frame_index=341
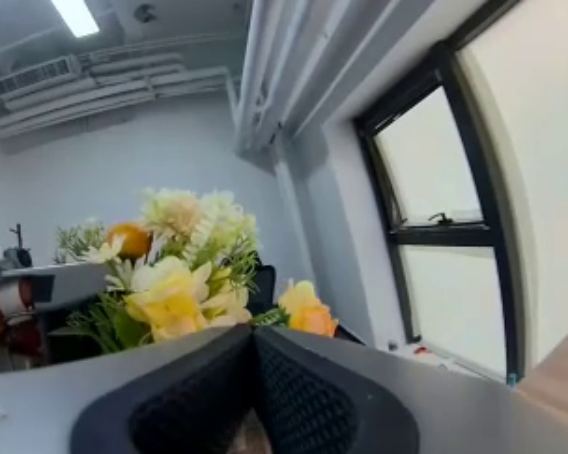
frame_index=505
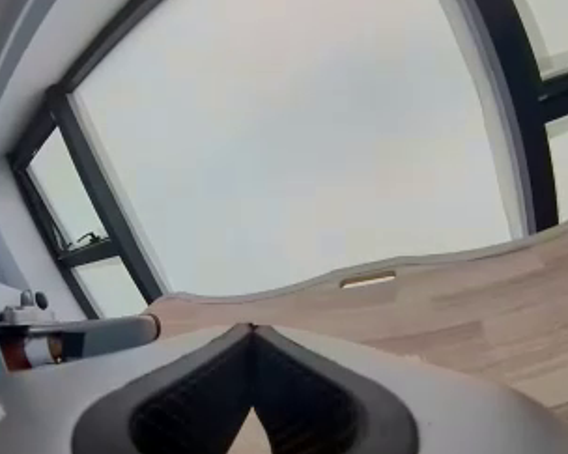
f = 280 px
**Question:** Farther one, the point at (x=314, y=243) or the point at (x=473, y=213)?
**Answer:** the point at (x=314, y=243)

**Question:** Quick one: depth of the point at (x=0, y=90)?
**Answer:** 2.7 ft

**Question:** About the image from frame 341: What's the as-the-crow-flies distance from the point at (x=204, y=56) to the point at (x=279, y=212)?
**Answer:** 6.0 ft

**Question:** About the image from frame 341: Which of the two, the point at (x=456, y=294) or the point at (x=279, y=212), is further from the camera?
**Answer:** the point at (x=279, y=212)

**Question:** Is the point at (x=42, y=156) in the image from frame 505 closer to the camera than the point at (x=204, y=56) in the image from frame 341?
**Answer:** yes

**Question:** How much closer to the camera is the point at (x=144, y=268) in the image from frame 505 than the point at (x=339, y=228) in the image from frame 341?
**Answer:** 2.4 ft

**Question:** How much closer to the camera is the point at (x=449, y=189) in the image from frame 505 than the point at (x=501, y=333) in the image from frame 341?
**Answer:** 1.3 ft

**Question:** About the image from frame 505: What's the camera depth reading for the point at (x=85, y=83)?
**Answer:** 3.6 ft

